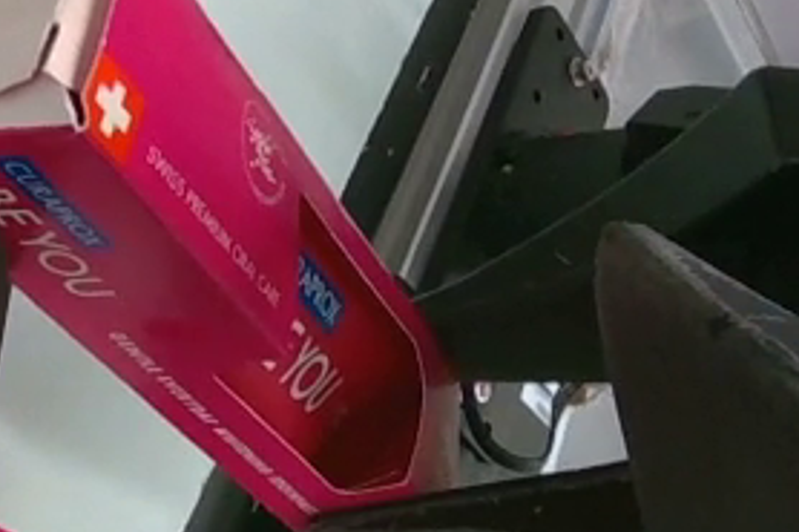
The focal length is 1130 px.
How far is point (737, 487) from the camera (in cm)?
9.9
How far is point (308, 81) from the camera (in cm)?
39.7
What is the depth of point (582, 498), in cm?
20.2
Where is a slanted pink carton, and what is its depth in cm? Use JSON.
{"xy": [58, 96], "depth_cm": 12.7}
